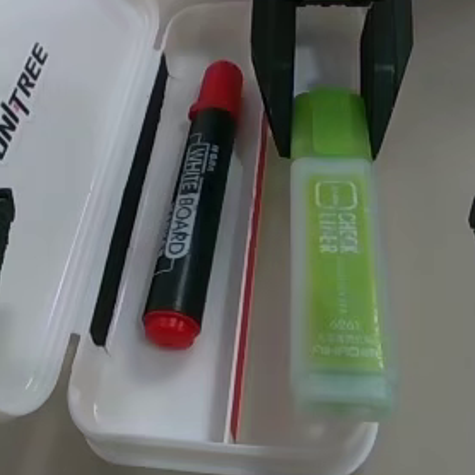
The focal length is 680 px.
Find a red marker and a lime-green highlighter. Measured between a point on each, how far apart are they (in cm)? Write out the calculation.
Red marker: pixel (188, 204), depth ≈ 23.5 cm
Lime-green highlighter: pixel (339, 252), depth ≈ 19.5 cm
Difference in the image plane ≈ 4.5 cm
Depth difference = 23.5 - 19.5 = 4.0 cm
Straight-line distance = √(difference in the image plane² + depth difference²) = √(4.5² + 4.0²) = 6.0 cm
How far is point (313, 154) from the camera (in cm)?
22.2
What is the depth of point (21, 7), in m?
0.233
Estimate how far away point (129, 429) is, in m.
0.192
